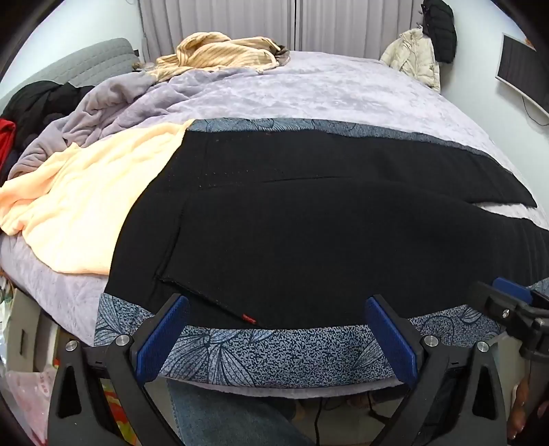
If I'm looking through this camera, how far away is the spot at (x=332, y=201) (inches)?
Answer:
6.9 in
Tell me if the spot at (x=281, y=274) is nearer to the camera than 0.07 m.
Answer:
no
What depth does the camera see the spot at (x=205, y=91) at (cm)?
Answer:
50.3 cm
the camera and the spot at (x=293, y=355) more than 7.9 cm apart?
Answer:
yes
